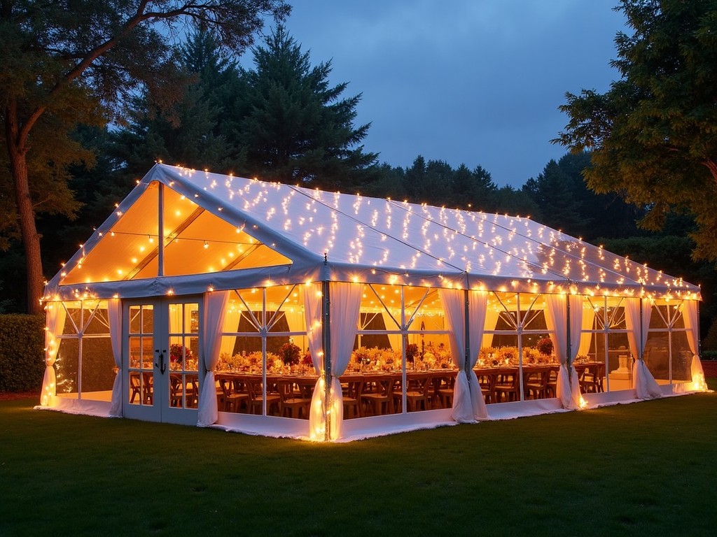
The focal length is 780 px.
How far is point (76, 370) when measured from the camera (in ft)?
44.6

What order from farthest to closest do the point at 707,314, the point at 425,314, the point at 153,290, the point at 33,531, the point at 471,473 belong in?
the point at 707,314
the point at 425,314
the point at 153,290
the point at 471,473
the point at 33,531

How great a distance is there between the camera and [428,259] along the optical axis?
35.7 feet

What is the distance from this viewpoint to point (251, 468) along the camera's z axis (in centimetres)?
753

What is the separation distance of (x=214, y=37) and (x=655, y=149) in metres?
11.5

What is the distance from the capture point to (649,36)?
13727 millimetres

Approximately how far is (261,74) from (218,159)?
6.52 meters

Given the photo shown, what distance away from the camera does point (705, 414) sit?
11.7 meters

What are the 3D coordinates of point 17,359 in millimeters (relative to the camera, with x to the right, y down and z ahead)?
(-7130, 1909, 16234)

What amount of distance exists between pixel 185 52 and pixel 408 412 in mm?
27343

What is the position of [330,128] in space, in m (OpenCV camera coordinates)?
(-1.01, -5.00, 27.69)

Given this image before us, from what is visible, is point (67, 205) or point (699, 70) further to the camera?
point (67, 205)

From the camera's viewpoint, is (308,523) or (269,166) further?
(269,166)

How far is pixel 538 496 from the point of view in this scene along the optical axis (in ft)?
20.5

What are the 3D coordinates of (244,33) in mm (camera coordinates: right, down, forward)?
(-2861, -5908, 19547)

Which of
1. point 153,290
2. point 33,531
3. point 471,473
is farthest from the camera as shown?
point 153,290

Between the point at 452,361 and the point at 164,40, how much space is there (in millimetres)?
11678

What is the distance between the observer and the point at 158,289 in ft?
37.1

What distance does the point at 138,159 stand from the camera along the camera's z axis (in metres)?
24.5

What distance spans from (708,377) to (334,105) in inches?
655

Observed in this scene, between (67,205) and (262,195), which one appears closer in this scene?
(262,195)

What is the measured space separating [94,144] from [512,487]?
24257 millimetres

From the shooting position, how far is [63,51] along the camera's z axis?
1819cm
